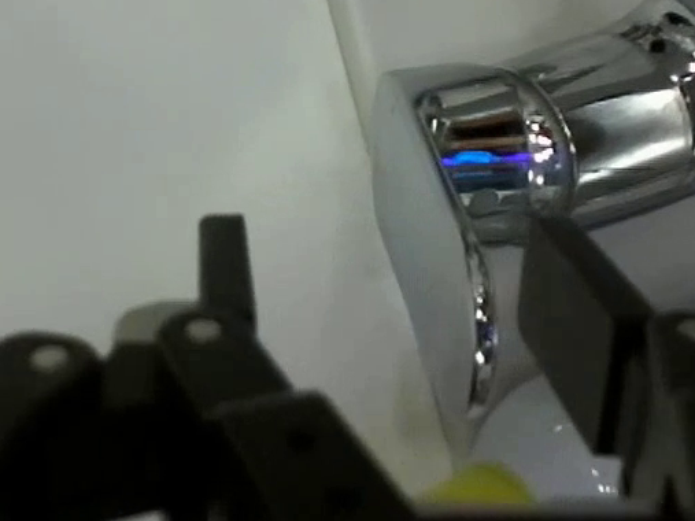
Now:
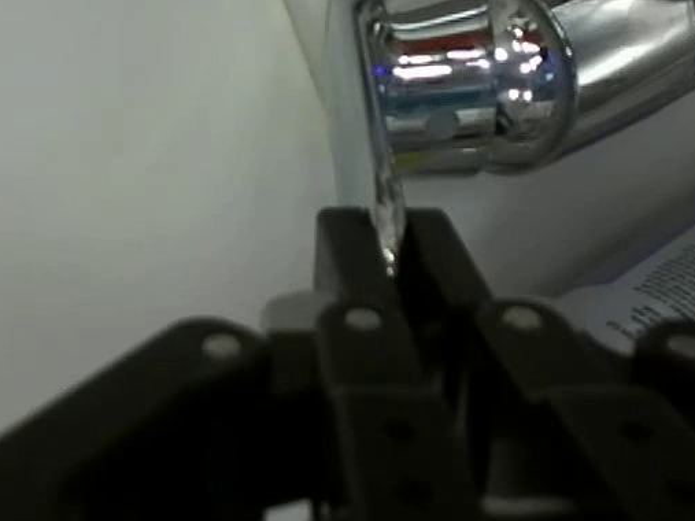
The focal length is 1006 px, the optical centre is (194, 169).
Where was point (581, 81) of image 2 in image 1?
[586, 173]
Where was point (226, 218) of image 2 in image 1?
[283, 263]
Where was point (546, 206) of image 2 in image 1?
hidden
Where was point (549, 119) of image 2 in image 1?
[555, 201]
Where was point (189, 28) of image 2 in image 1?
[269, 101]
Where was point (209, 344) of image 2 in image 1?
on the gripper
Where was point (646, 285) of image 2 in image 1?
hidden
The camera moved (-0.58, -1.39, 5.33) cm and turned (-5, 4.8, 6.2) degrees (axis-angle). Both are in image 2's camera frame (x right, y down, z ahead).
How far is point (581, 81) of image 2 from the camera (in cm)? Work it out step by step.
In image 1: (586, 173)
Lens distortion: small
With the camera's turn undone = (586, 173) rotated by (5, -4.8, -6.2) degrees = (487, 49)
Disparity in x = 487 - 581 = -94 px
Pixels from centre = 487 - 194 = 293 px
Depth = (focal length * move right - pixels from centre * move ahead) / disparity = (1006 * (-0.58) - 293 * 5.33) / (-94) = (-583.48 - 1561.69) / (-94) = -2145.17 / (-94) = 22.8 cm
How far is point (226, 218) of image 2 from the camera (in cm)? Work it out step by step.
In image 1: (283, 263)
Lens distortion: small
With the camera's turn undone = (283, 263) rotated by (5, -4.8, -6.2) degrees = (203, 169)
Disparity in y = 169 - 218 = -49 px
Pixels from centre = 169 - 169 = 0 px
Depth = (focal length * move down - pixels from centre * move ahead) / disparity = (1006 * (-1.39) - 0 * 5.33) / (-49) = (-1398.34 - 0) / (-49) = -1398.34 / (-49) = 28.5 cm
